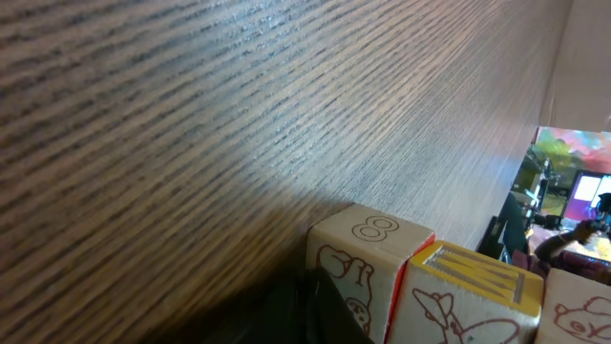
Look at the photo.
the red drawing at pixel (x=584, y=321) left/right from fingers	right 6.9cm
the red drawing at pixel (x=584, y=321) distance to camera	7.5cm
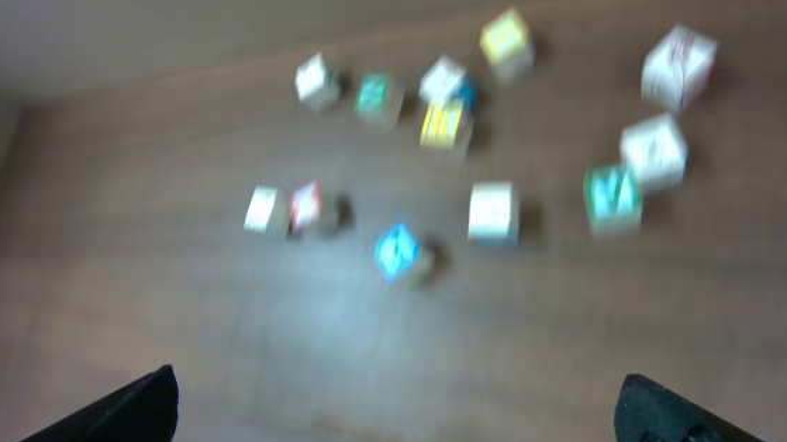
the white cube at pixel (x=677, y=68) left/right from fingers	right 18.1cm
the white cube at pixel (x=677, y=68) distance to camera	29.3cm
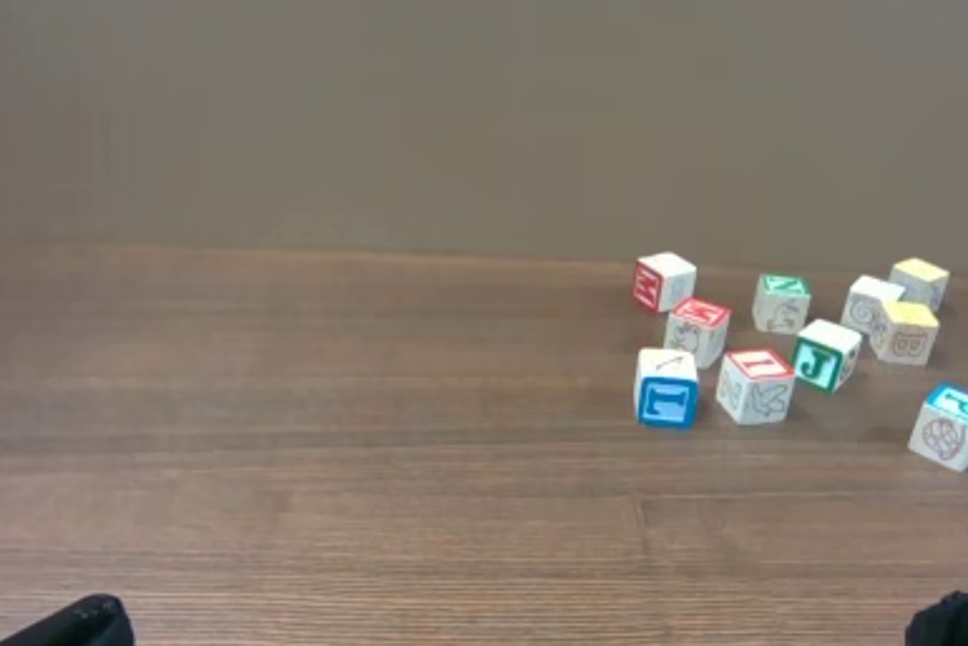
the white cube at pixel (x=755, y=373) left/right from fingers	right 11.8cm
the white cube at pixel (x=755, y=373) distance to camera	44.1cm
